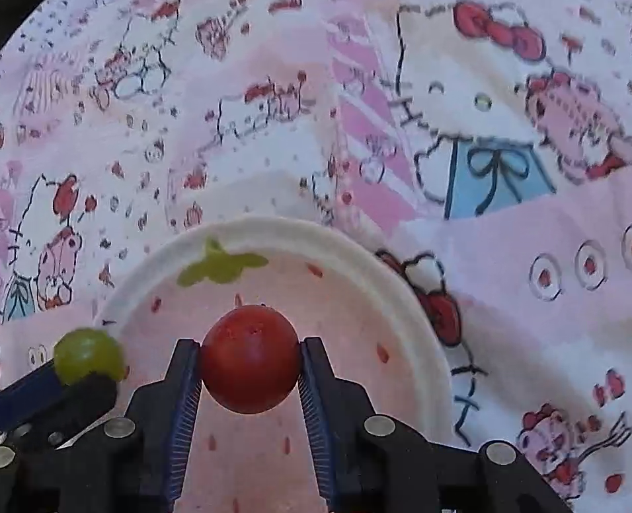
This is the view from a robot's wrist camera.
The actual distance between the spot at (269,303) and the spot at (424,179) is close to 94 mm.
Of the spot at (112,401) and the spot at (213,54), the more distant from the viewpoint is the spot at (213,54).
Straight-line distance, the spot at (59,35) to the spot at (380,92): 414 mm.
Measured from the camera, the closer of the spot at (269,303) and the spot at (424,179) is the spot at (424,179).
